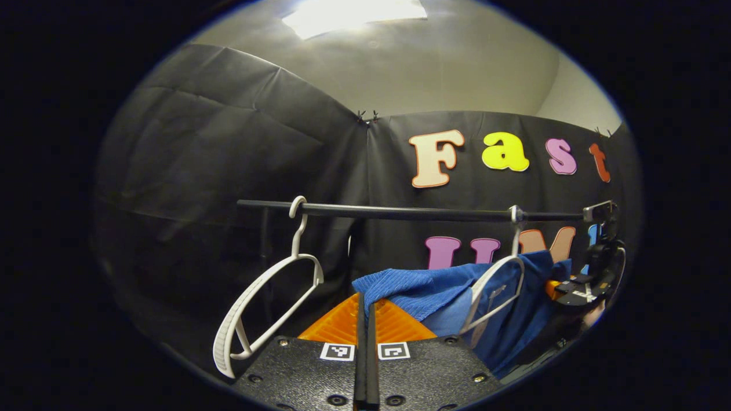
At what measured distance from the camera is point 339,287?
2.465 feet

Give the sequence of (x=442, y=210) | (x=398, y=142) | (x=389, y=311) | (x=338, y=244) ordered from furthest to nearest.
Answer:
(x=398, y=142) > (x=338, y=244) > (x=442, y=210) > (x=389, y=311)

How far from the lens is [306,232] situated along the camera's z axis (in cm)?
62.4

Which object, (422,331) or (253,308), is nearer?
(422,331)

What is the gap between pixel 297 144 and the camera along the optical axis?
1.953 feet

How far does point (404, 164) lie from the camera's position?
0.871 m

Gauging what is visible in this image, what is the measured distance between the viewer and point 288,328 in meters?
0.469

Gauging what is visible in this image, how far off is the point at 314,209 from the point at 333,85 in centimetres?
227.0

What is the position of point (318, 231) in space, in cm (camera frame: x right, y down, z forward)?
(-17.8, 11.3, 67.7)

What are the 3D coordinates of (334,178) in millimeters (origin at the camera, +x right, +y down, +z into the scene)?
(-131, -134, 776)

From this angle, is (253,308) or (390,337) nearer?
(390,337)

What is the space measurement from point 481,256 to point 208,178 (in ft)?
2.998

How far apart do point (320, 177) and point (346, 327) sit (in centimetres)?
66.9

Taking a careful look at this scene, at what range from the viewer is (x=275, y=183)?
51.7cm

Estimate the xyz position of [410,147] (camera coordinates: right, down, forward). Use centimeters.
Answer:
(22.5, -33.2, 87.7)

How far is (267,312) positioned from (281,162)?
1.605 ft

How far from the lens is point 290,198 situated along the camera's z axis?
56.7 centimetres

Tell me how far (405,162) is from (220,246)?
83.7 cm

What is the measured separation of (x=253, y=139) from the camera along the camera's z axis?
44.3 centimetres

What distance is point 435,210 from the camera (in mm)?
220

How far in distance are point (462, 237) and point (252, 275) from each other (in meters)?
0.735

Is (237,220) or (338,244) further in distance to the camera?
(338,244)

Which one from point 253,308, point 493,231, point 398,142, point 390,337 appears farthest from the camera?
point 398,142
